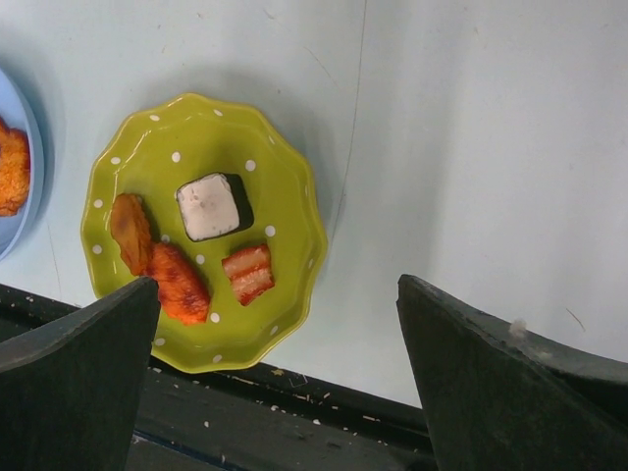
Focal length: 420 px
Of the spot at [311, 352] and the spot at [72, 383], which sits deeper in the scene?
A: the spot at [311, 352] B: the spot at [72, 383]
A
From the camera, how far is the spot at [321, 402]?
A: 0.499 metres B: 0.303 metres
B
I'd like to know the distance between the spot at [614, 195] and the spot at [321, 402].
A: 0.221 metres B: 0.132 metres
A
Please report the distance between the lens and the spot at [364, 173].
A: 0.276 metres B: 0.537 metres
A
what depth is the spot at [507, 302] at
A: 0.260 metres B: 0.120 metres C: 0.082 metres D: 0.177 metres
A
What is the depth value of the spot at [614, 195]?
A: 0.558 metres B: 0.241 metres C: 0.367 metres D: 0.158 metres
B
